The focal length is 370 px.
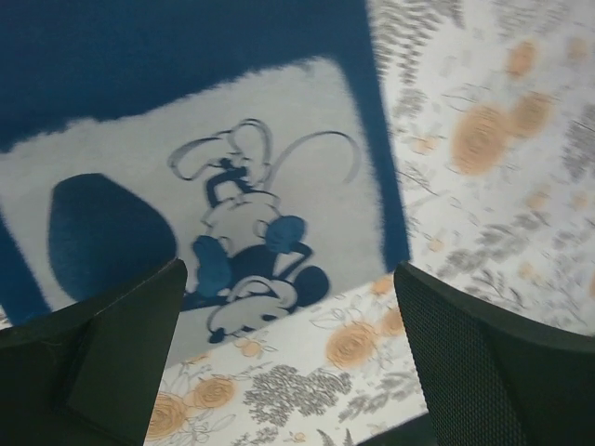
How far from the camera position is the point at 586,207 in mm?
297

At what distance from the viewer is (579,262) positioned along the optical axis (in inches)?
12.54

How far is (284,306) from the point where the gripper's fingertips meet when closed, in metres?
0.06

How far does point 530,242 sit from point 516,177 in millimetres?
64

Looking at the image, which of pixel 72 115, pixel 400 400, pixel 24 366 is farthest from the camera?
pixel 400 400

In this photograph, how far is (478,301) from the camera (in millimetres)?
101

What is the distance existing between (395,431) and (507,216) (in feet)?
0.70

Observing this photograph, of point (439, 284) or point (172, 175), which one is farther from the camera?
point (172, 175)

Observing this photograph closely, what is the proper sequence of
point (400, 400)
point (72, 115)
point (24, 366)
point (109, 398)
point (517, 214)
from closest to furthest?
point (24, 366)
point (109, 398)
point (72, 115)
point (517, 214)
point (400, 400)

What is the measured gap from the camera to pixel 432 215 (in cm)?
25.5

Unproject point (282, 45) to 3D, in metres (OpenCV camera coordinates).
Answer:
(-0.004, -0.086, 0.172)

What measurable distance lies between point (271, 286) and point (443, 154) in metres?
0.14

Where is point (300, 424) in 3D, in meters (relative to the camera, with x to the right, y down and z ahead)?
(0.008, 0.158, 0.290)

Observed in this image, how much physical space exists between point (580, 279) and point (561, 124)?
0.15 m

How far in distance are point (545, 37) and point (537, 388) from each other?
0.842 feet

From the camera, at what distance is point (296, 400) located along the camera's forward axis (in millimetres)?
279

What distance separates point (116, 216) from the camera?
172mm

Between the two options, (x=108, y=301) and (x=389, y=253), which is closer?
(x=108, y=301)

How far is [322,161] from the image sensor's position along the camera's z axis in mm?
195

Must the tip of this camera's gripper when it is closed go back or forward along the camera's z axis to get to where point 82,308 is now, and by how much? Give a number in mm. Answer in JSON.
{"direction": "back", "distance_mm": 56}

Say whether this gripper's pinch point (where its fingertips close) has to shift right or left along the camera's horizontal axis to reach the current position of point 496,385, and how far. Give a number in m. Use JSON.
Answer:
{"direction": "right", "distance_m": 0.045}

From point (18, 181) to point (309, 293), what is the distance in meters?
0.15

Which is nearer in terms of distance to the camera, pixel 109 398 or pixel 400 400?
pixel 109 398

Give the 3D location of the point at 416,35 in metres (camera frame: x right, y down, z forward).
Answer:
(0.073, -0.110, 0.209)

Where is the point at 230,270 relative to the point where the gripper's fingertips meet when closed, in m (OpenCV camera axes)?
(-0.030, 0.005, 0.041)

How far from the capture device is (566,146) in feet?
0.88

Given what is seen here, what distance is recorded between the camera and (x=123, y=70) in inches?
6.11
